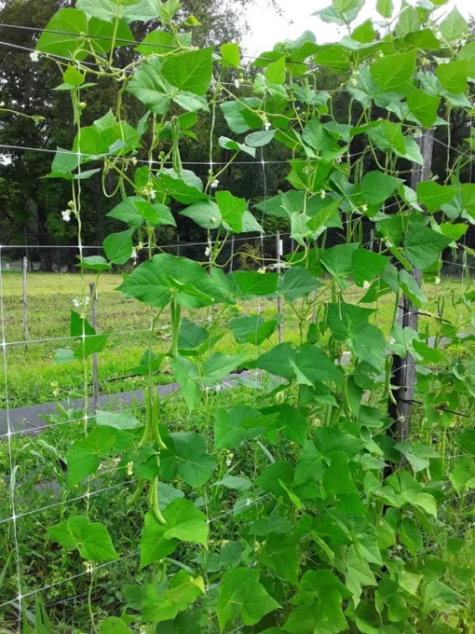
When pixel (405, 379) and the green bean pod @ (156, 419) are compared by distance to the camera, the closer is the green bean pod @ (156, 419).
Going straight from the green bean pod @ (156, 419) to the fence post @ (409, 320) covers 1.0m.
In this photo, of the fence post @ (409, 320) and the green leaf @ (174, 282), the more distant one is the fence post.
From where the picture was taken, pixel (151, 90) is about 1.5m away.
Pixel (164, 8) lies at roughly 1.6m from the camera.
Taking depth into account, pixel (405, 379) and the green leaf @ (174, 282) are 1.0m apart.
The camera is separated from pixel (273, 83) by 1.7m.
